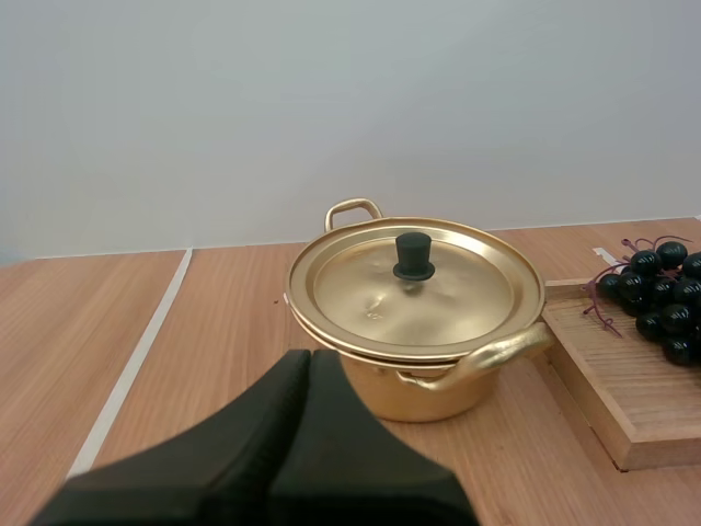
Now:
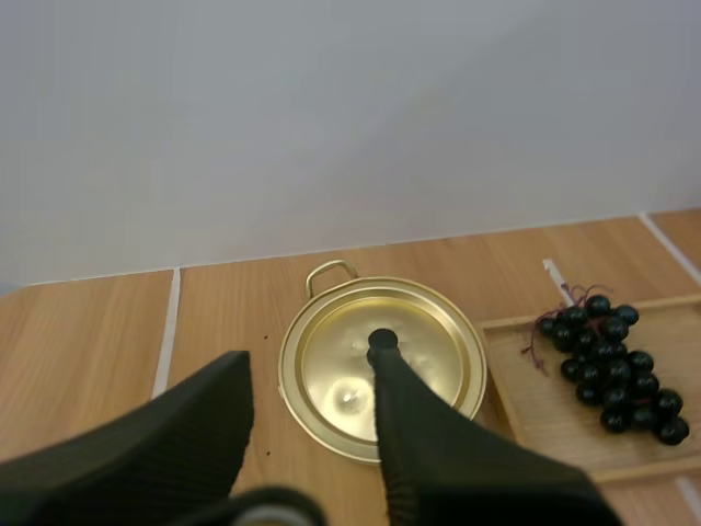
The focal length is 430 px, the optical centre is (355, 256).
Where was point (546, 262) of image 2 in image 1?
[597, 250]
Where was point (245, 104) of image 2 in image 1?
[278, 49]
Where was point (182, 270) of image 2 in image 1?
[195, 250]
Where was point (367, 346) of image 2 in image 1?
[394, 262]
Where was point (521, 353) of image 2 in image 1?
[583, 314]
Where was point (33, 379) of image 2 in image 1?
[7, 330]
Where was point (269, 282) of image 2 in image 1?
[286, 261]
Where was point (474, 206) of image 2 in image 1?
[510, 192]
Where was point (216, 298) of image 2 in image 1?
[226, 272]
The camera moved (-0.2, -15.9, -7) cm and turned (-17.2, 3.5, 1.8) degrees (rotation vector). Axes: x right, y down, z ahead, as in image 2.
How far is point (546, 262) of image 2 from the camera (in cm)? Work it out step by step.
In image 1: (597, 250)
Lens distortion: small
With the camera's turn undone = (597, 250) rotated by (17.2, -3.5, -1.8) degrees = (573, 111)
Shift in y = 111 - 262 = -151 px
Pixels from centre = 111 - 256 = -145 px
Depth = (focal length * move down - pixels from centre * move ahead) / shift = (430 * (-15.9) - (-145) * (-7)) / (-151) = (-6837 - 1015) / (-151) = -7852 / (-151) = 52.0 cm
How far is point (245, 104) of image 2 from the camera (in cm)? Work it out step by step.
In image 1: (278, 49)
Lens distortion: small
With the camera's turn undone = (278, 49) rotated by (17.2, -3.5, -1.8) degrees = (219, -145)
Shift in y = -145 - 104 = -249 px
Pixels from centre = -145 - 256 = -401 px
Depth = (focal length * move down - pixels from centre * move ahead) / shift = (430 * (-15.9) - (-401) * (-7)) / (-249) = (-6837 - 2807) / (-249) = -9644 / (-249) = 38.7 cm
